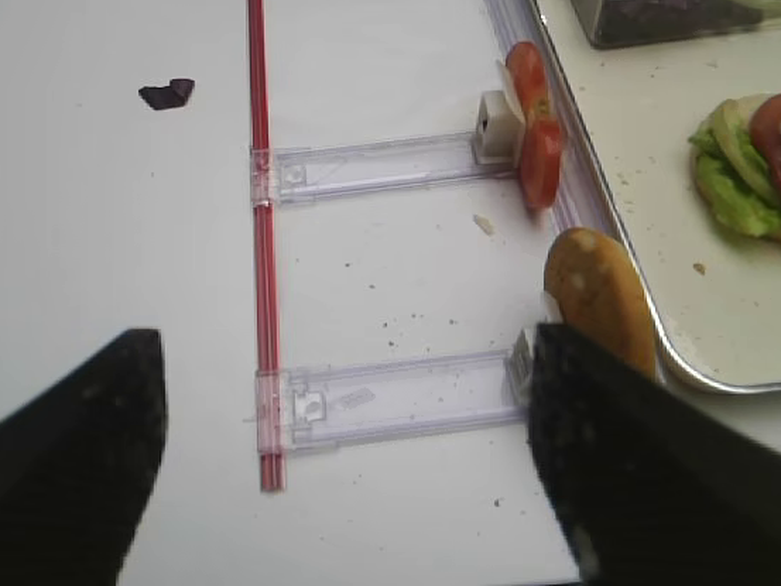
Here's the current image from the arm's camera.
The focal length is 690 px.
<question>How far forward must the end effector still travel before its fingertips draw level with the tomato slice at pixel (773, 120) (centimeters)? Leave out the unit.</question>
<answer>25.4</answer>
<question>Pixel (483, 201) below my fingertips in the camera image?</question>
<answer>no</answer>
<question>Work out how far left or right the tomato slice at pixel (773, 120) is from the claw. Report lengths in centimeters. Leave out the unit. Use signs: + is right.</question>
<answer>+22.7</answer>
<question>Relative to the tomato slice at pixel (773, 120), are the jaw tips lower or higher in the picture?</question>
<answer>lower</answer>
